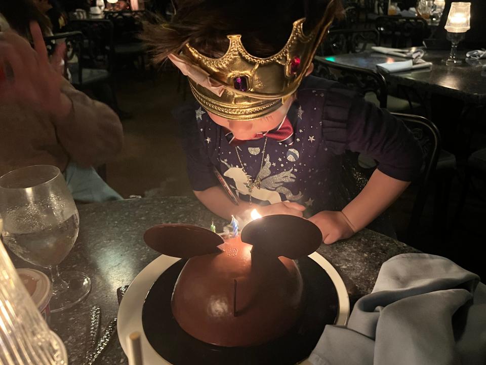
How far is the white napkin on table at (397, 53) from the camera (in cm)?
264.0
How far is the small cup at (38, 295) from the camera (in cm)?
53.2
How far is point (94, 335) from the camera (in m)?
0.582
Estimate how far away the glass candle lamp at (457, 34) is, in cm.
241.2
